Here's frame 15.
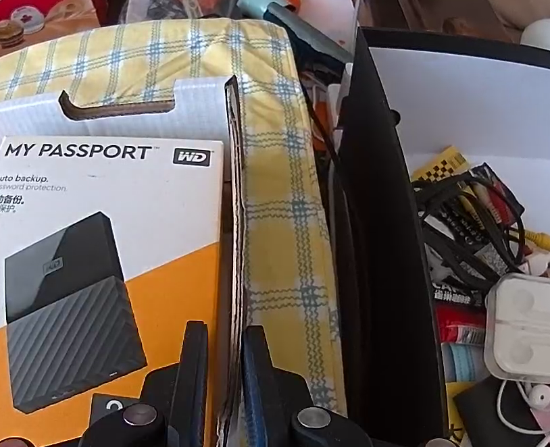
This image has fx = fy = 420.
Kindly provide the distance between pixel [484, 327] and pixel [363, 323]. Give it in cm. About 9.0 cm.
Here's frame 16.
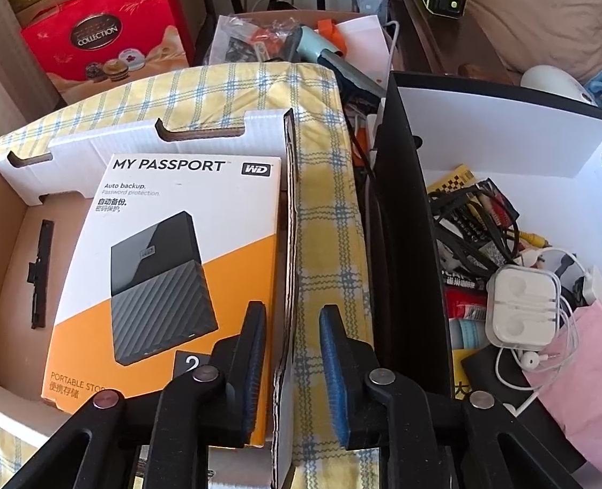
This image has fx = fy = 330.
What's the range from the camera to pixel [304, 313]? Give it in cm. About 17.8 cm.
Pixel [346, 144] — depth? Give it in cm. About 23.7 cm.
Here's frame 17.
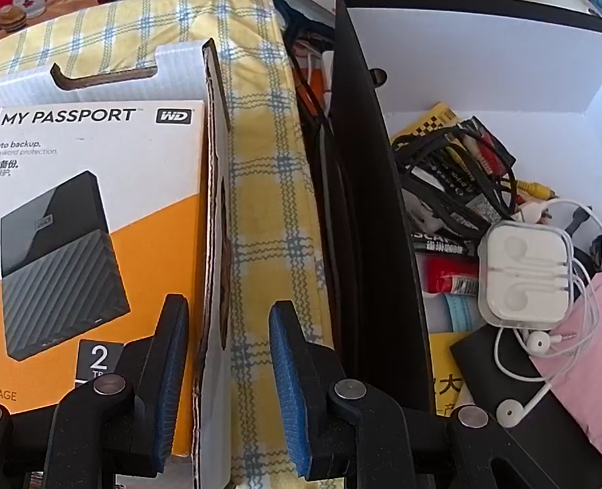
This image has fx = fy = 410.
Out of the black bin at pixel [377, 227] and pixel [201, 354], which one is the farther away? The black bin at pixel [377, 227].
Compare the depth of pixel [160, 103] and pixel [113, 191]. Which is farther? Pixel [160, 103].
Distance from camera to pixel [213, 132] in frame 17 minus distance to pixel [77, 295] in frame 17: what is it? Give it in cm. About 3.7 cm.
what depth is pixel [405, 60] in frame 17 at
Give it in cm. About 27.0 cm.
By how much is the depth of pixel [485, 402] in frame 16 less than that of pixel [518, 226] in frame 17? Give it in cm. 15.7 cm.
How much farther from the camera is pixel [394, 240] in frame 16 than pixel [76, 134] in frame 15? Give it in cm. 5.6 cm.
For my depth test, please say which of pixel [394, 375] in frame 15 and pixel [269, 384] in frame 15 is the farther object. Pixel [394, 375] in frame 15.
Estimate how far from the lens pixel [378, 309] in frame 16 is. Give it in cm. About 21.2 cm.
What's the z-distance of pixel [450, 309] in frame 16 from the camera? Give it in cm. About 23.6 cm.
